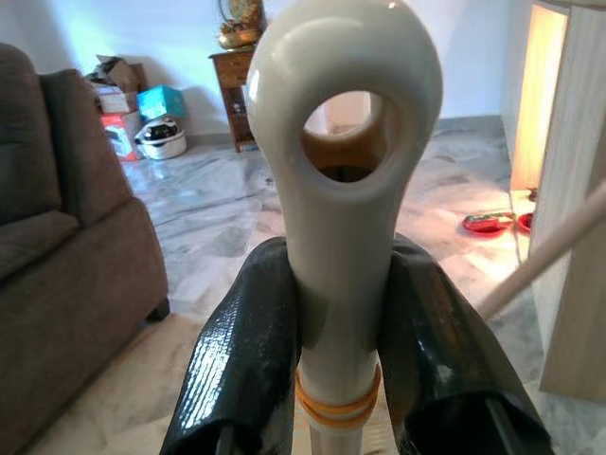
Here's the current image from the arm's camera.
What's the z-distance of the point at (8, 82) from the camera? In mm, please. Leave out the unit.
820
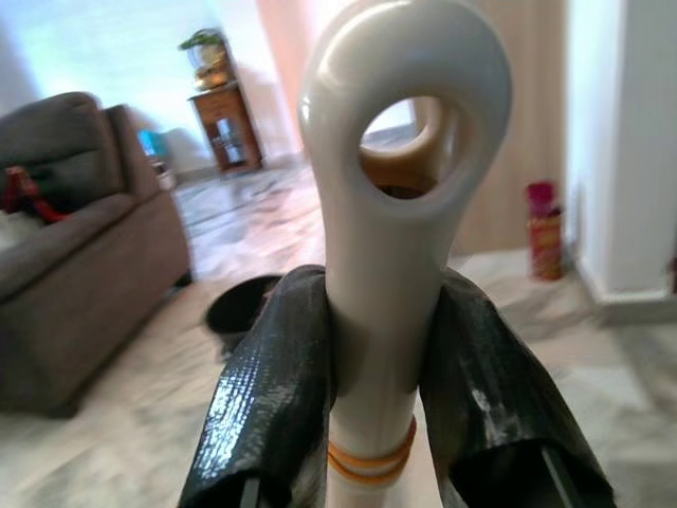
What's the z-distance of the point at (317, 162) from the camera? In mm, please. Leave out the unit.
63
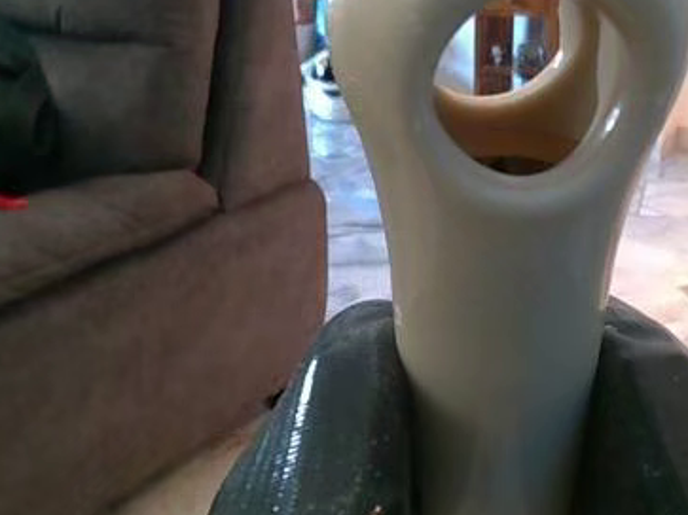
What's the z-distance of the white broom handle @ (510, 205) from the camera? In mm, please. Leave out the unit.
61
